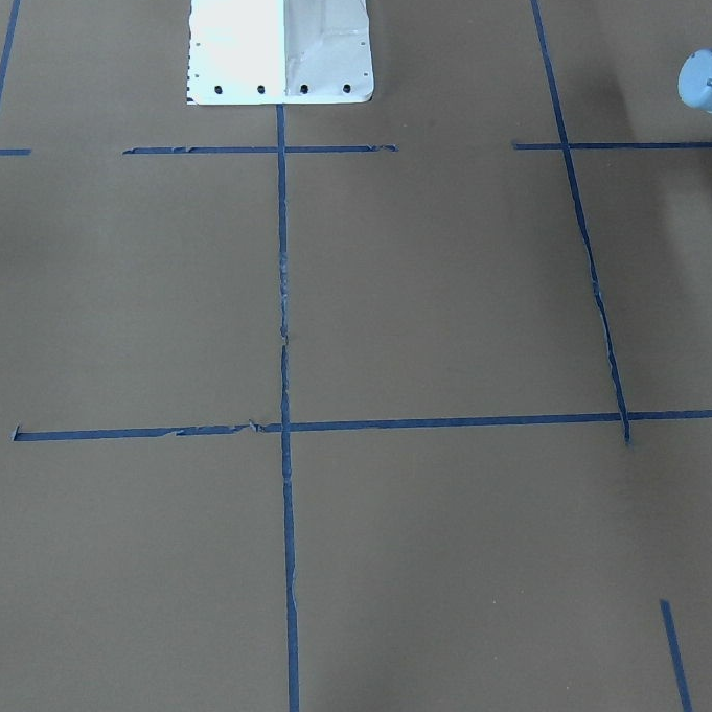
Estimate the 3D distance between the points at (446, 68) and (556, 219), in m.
0.29
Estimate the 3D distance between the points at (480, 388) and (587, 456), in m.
0.14
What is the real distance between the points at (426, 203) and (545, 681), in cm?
58.8
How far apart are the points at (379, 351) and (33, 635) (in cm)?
48.2
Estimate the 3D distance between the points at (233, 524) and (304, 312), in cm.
26.9
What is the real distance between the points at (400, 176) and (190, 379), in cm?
40.0
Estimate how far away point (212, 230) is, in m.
0.94
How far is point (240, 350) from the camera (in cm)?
87.6
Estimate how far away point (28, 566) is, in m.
0.76
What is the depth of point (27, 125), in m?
1.00
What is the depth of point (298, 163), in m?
0.99
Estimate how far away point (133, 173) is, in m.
0.97
